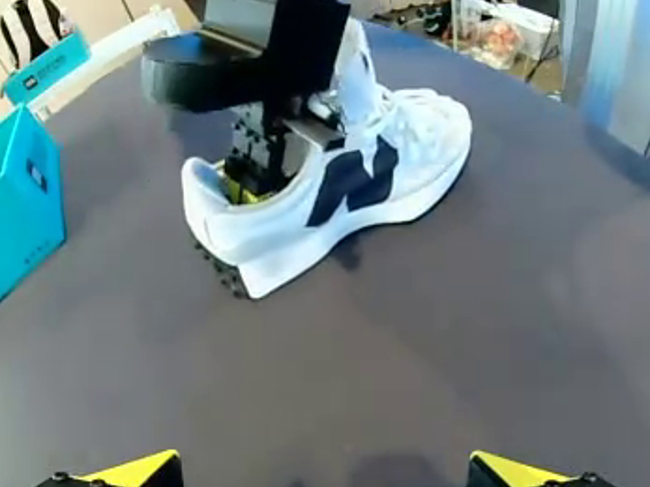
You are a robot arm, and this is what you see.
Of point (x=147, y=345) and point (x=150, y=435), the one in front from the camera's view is point (x=150, y=435).
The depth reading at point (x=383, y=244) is 13.7 inches.
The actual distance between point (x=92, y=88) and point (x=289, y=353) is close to 38.4 inches.
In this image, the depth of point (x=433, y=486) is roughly 8.5 inches.
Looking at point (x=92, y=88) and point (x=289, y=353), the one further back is point (x=92, y=88).
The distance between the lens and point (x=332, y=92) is 10.0 inches.
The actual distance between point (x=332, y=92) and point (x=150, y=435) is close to 11.7 inches.
